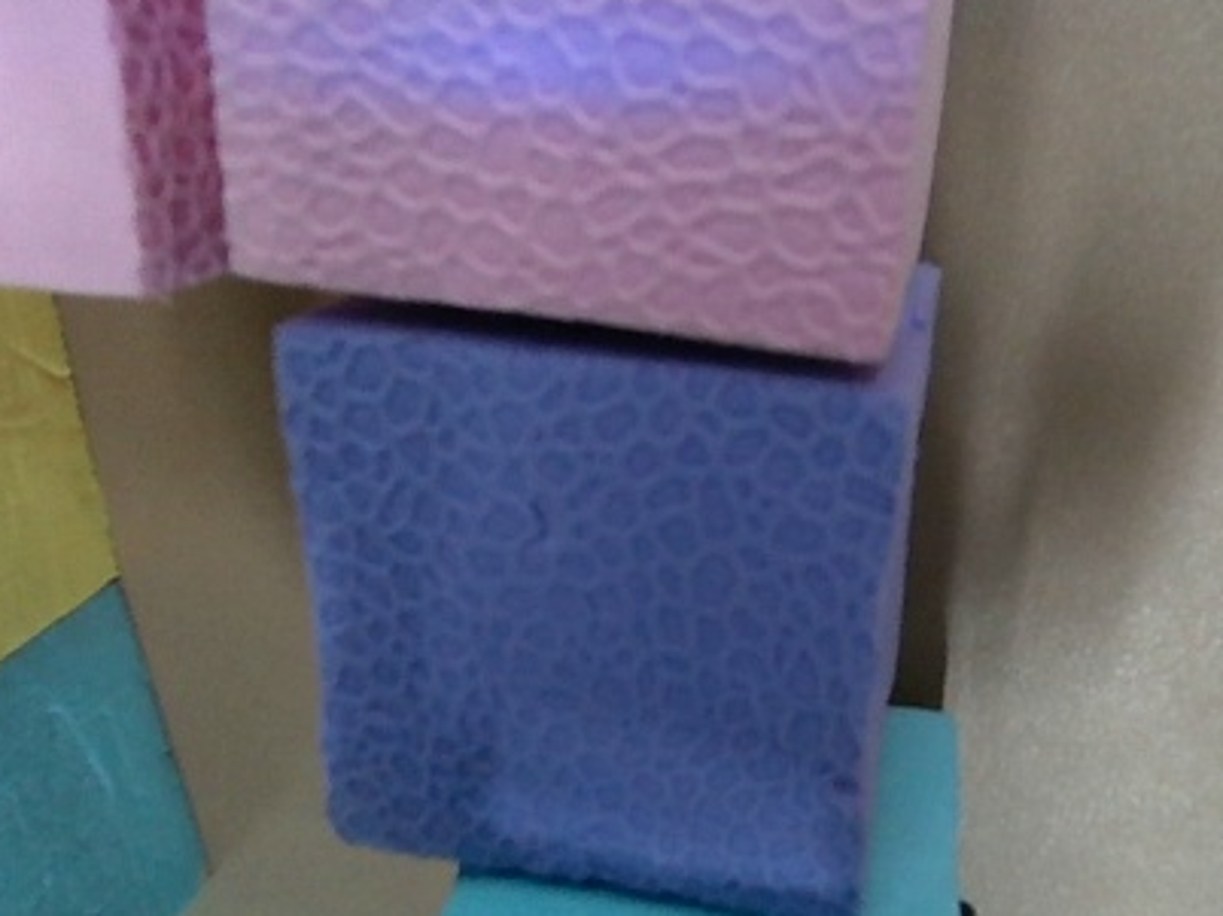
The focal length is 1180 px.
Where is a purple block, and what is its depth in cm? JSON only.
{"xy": [609, 555], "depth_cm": 11.1}
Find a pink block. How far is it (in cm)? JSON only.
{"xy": [582, 65], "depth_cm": 9.2}
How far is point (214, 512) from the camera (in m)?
0.184
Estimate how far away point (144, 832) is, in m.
0.198
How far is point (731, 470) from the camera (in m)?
0.105
